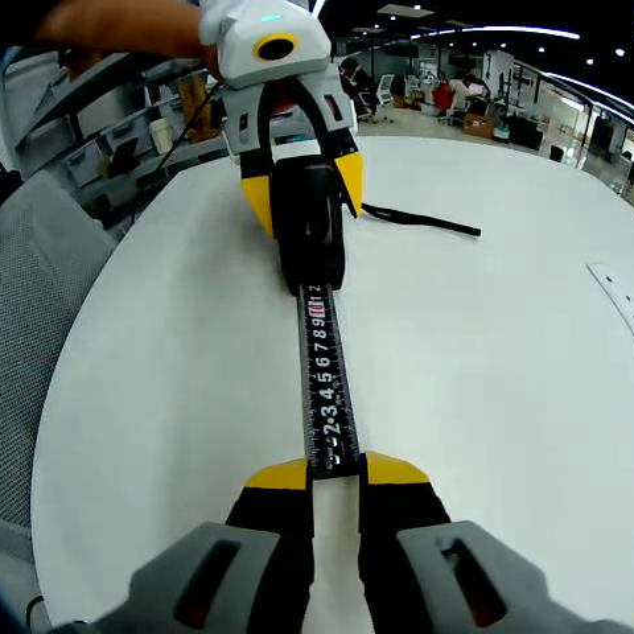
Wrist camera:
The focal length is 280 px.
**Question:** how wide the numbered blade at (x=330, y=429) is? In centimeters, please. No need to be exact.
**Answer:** 2

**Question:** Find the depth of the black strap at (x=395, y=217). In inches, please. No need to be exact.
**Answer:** 10

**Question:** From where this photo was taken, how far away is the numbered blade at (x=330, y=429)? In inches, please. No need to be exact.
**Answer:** 5

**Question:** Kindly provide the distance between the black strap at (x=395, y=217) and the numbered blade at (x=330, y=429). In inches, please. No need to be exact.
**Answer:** 8

